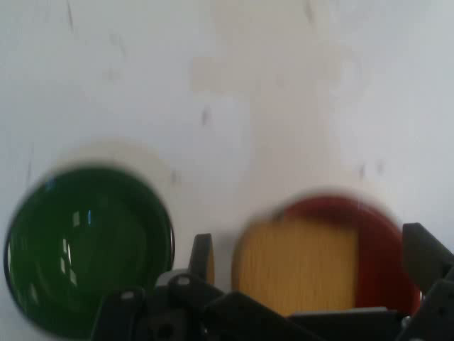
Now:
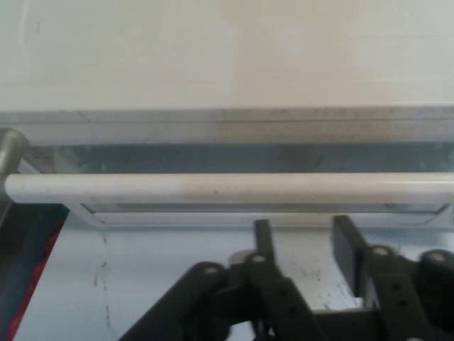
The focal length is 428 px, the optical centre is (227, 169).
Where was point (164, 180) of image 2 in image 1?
out of view
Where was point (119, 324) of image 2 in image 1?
[82, 25]
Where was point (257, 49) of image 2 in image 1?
out of view
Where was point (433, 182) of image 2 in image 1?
out of view
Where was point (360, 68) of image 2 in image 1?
out of view
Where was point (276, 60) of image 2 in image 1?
out of view
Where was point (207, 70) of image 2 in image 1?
out of view
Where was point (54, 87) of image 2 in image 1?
out of view
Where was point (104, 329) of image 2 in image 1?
[66, 30]
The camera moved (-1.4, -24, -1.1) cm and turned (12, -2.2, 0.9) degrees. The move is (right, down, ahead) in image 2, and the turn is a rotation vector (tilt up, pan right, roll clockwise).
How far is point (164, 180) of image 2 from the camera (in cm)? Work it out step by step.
In image 1: out of view, so can't triangulate
Depth ≈ 28.0 cm
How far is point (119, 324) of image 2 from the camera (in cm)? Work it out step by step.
In image 1: (82, 25)
Lens distortion: small
Without the rotation = (82, 25) rotated by (-12, 2.2, -0.9) degrees = (105, 123)
Parallax in y = 123 − 324 = -201 px
Pixels from centre = 123 − 169 = -46 px
Depth = (focal length × move down − pixels from centre × move ahead) ÷ parallax = (428 × (-24) − (-46) × (-1.1)) ÷ (-201) = (-10272 − 50.6) ÷ (-201) = -10322.6 ÷ (-201) = 51.4 cm
